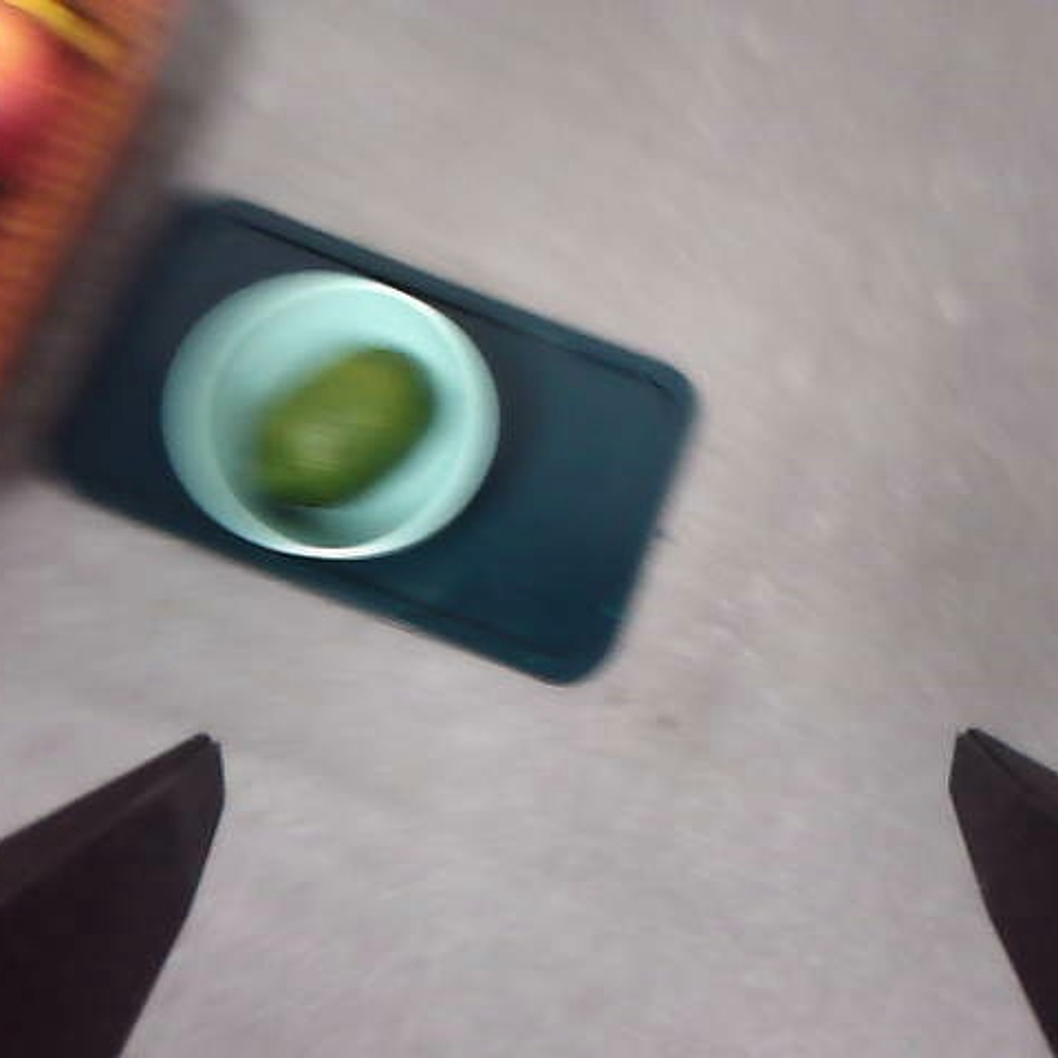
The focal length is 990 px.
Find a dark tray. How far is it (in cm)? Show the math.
Location: (521, 583)
Edges: (111, 331), (650, 539)
Span in the image = √((650 − 111)² + (539 − 331)²) = 578 px
Physical span ≈ 26.8 cm
Distance = focal length × physical span ÷ span in the image = 990 × 26.8 ÷ 578 = 45.9 cm
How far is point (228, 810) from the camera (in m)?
0.41
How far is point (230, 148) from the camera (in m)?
0.50
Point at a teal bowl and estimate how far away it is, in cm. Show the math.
Location: (276, 331)
Edges: (164, 415), (497, 415)
Span in the image = 497 − 164 = 333 px
Physical span ≈ 15.1 cm
Distance = focal length × physical span ÷ span in the image = 990 × 15.1 ÷ 333 = 44.9 cm
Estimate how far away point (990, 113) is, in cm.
55.0
